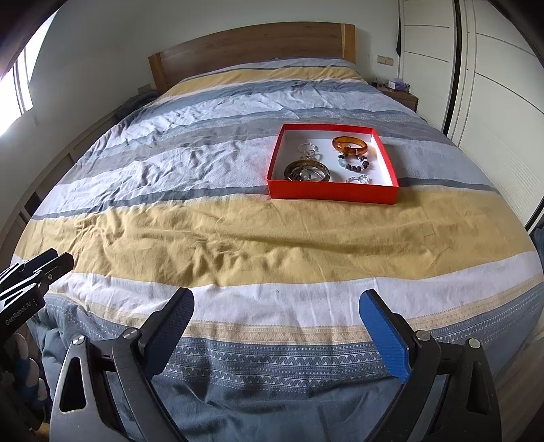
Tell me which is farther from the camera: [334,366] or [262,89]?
[262,89]

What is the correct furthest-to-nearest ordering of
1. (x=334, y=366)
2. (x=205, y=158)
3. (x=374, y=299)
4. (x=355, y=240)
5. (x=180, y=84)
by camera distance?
(x=180, y=84), (x=205, y=158), (x=355, y=240), (x=334, y=366), (x=374, y=299)

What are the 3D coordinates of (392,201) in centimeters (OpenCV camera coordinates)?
(18.3, -4.8, 29.3)

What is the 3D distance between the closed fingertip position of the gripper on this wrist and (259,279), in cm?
11.3

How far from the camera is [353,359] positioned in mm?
158

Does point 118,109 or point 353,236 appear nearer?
point 353,236

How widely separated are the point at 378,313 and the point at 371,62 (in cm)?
219.2

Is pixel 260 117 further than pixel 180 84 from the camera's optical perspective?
No

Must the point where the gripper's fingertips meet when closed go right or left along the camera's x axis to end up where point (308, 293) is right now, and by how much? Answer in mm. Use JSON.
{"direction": "right", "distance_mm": 32}

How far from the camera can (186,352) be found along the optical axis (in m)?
0.181

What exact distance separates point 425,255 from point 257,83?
1263mm

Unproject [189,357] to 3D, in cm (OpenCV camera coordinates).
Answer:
(-9.2, 13.2, 17.8)

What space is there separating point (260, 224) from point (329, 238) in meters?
0.096

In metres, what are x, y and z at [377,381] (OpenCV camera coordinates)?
(0.095, 0.143, 0.144)

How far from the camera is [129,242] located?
290 mm

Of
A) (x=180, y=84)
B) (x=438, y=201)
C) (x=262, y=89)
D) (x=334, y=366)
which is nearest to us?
(x=334, y=366)

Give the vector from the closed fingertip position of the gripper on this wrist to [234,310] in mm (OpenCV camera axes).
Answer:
(-46, 46, 75)

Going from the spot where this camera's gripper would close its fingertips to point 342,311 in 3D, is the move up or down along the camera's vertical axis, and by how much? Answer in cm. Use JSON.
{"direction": "down", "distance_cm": 4.6}

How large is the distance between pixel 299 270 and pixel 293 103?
0.676 metres

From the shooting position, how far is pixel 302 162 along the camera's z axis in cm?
36.1

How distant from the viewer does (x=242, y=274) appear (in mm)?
247

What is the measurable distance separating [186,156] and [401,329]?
524mm

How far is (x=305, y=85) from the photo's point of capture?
3.037 feet

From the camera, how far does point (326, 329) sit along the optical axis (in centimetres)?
18.5

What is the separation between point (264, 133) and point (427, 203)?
1.326 ft

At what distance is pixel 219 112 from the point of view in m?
0.709

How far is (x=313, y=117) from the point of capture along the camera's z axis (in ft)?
1.804
